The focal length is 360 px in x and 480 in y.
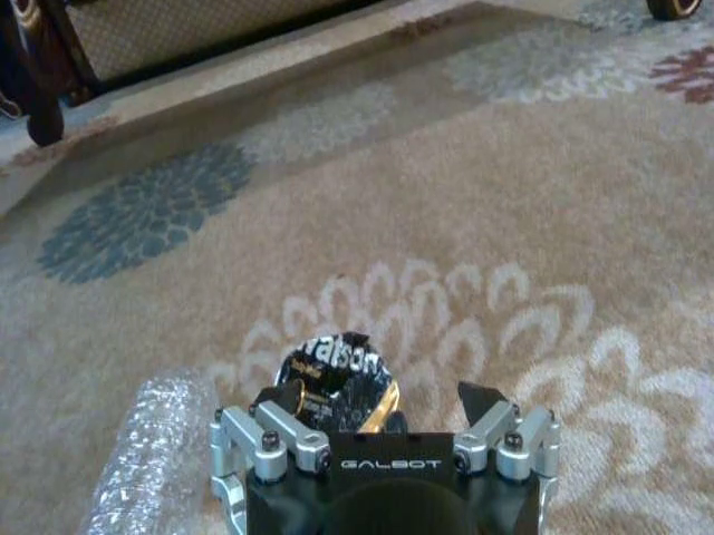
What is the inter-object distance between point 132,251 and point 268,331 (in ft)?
0.995

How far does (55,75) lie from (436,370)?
5.615 ft

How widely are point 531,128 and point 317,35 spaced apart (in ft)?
3.524

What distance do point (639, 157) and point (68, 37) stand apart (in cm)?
179.7

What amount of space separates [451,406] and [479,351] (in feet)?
0.149

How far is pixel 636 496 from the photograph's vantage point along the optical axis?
0.201 m

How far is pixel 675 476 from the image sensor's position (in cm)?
20.4

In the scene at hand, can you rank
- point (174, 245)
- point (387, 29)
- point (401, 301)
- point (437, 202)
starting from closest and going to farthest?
point (401, 301), point (437, 202), point (174, 245), point (387, 29)

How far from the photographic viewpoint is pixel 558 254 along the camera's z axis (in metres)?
0.335

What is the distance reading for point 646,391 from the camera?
0.237 meters

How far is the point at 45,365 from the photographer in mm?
393

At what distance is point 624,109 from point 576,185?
173 millimetres

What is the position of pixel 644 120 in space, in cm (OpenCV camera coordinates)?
(35.9, -14.6, 45.9)

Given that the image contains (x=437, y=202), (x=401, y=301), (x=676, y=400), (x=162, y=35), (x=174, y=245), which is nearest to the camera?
(x=676, y=400)

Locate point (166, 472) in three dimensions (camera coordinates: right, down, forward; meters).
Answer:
(-0.121, 0.093, 0.223)

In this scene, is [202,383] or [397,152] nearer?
[202,383]

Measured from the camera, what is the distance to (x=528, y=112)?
1.788 feet

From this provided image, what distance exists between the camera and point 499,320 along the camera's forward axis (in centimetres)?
30.1

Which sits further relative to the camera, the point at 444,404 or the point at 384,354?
the point at 384,354

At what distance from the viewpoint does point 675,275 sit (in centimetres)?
29.3

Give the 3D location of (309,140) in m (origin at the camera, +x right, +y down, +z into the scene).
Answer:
(-0.095, -0.181, 0.657)

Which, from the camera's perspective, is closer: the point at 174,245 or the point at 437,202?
the point at 437,202

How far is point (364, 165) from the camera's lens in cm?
54.2
